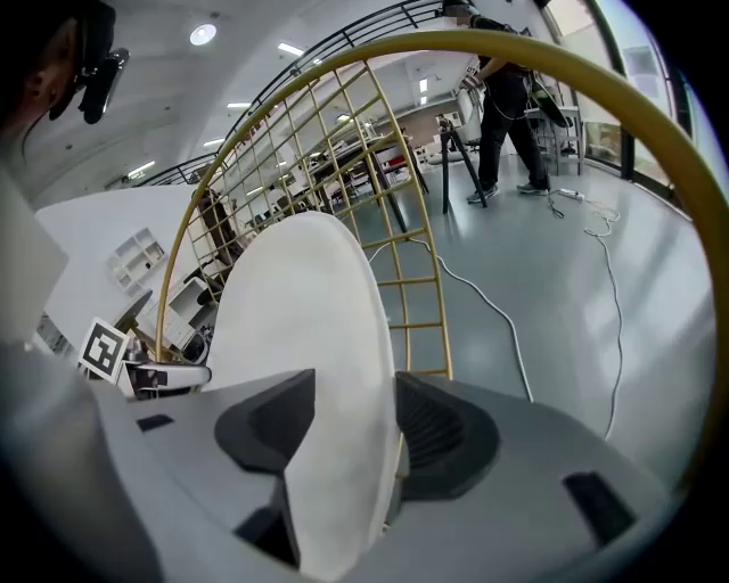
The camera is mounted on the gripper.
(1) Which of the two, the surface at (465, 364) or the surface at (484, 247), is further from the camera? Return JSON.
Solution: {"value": "surface at (484, 247)"}
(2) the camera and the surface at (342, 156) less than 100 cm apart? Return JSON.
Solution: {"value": false}
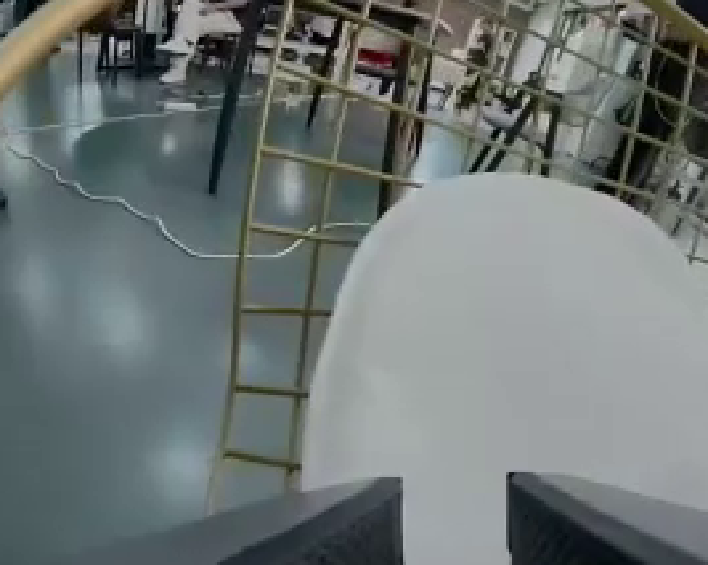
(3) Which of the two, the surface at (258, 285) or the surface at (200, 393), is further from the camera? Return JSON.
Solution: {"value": "surface at (258, 285)"}
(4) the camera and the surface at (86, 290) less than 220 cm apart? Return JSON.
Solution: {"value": true}
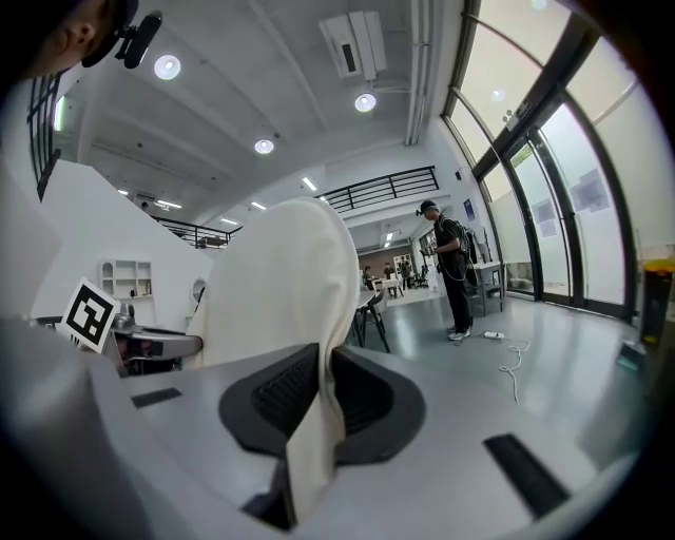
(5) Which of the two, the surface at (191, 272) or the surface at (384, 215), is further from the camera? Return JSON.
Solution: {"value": "surface at (384, 215)"}
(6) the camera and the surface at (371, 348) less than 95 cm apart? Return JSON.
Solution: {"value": false}
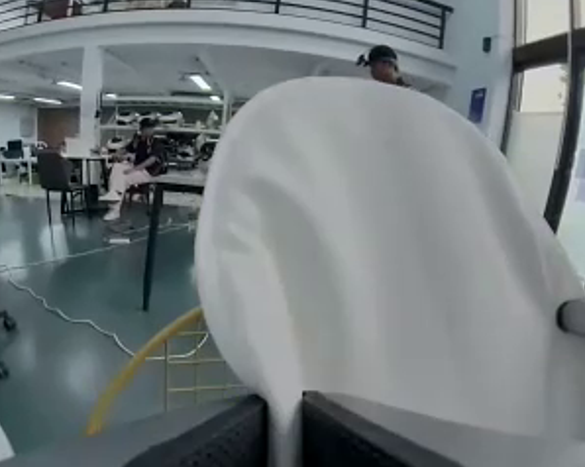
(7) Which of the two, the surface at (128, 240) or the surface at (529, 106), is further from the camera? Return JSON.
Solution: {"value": "surface at (529, 106)"}
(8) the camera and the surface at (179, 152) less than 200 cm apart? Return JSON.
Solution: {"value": false}
